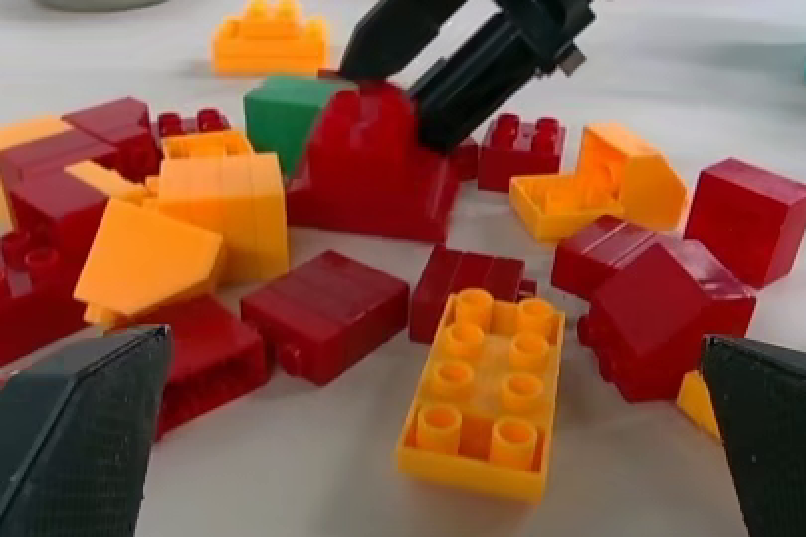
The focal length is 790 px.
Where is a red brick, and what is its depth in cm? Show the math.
Pixel: (373, 168)
Edges: (367, 233), (386, 83)
Apparent size = √((386 - 367)² + (233 - 83)²) = 151 px
True size ≈ 5.6 cm
Distance = focal length × true size / apparent size = 790 × 5.6 / 151 = 29.3 cm
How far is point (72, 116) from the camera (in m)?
0.29
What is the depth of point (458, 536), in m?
0.18
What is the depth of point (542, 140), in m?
0.31
